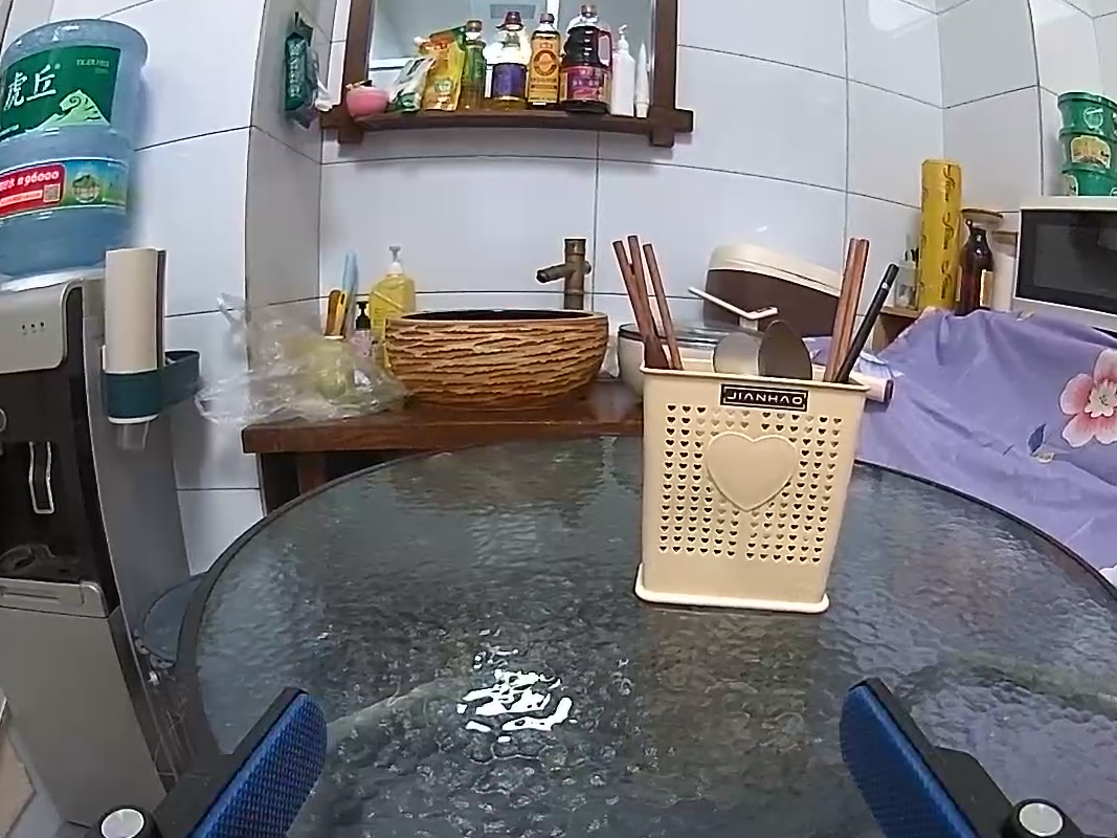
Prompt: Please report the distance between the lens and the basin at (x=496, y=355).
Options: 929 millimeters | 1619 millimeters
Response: 929 millimeters

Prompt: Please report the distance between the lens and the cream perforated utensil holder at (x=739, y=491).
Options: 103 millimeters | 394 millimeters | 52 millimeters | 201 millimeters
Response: 394 millimeters

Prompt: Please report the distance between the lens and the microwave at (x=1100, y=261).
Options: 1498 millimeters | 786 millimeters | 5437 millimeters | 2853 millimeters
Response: 786 millimeters

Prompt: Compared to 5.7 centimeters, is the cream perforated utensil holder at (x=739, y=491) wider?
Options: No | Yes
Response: Yes

